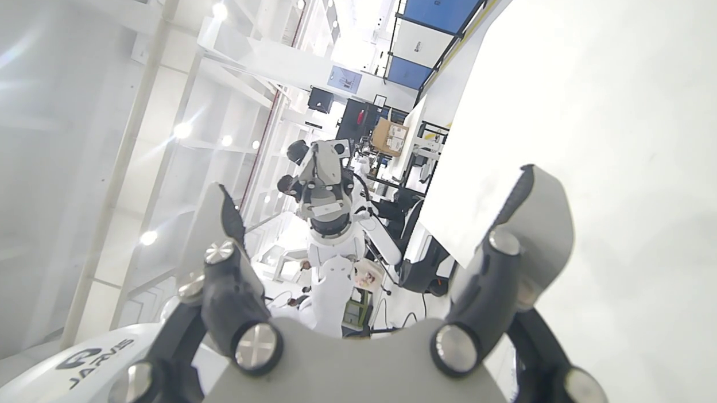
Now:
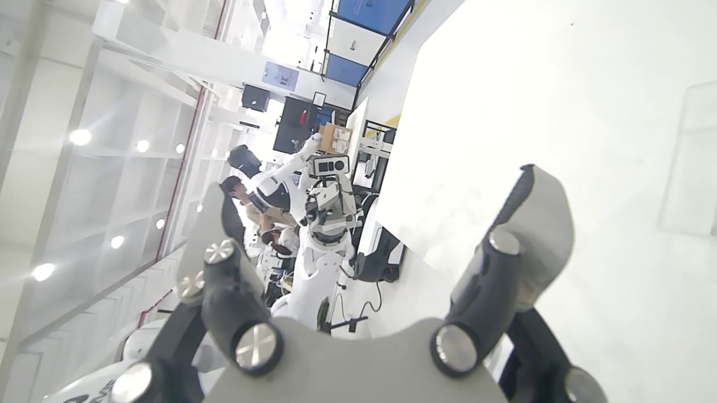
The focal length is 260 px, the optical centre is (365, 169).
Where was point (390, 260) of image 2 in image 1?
[439, 272]
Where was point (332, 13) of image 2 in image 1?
[398, 15]
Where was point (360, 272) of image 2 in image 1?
[405, 279]
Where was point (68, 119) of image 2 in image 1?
[175, 115]
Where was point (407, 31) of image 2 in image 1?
[476, 29]
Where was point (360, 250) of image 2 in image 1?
[407, 256]
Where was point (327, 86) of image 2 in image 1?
[388, 89]
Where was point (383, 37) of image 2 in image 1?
[451, 36]
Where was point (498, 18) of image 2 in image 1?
out of view
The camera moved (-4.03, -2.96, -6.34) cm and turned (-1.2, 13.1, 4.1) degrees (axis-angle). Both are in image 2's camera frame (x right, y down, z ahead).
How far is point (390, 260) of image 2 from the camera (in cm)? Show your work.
Same point in image 1: (439, 272)
Lens distortion: small
Without the rotation = (439, 272) rotated by (1.2, -13.1, -4.1) degrees = (384, 259)
Shift in x = 384 - 390 = -6 px, too small to triangulate
Estimated depth ≈ 205.5 cm
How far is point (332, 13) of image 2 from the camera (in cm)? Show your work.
Same point in image 1: (398, 15)
Lens distortion: small
Without the rotation = (398, 15) rotated by (1.2, -13.1, -4.1) degrees = (327, 7)
Shift in y = 7 - 13 = -6 px, too small to triangulate
Estimated depth ≈ 383.5 cm
